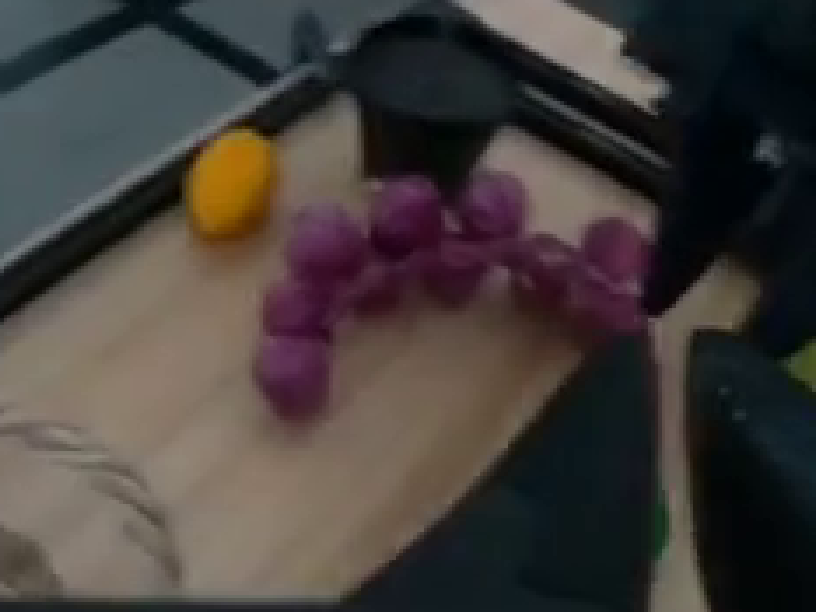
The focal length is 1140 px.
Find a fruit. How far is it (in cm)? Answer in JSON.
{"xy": [232, 169], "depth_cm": 73.8}
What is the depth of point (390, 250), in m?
0.704
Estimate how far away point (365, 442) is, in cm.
65.7
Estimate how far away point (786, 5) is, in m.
0.346
